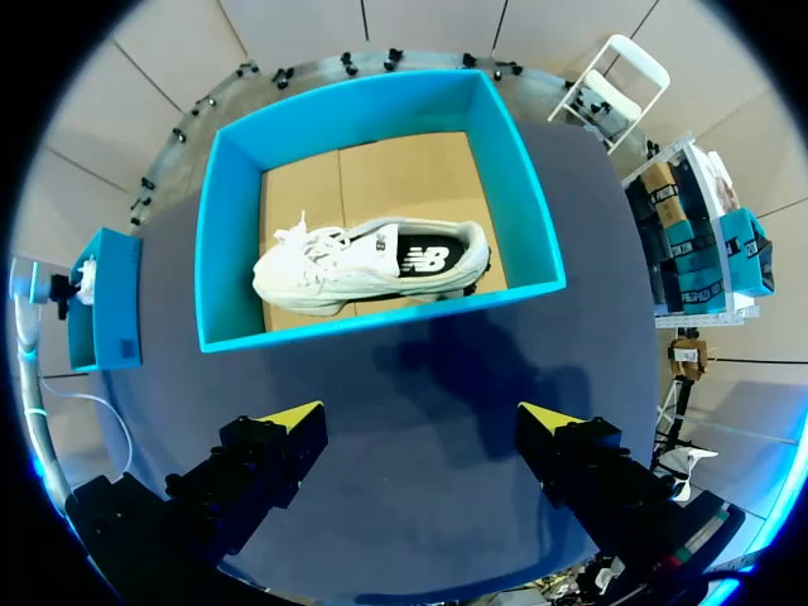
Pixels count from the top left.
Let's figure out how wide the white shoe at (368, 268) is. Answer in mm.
80 mm.
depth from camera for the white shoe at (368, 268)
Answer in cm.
24.4 cm.
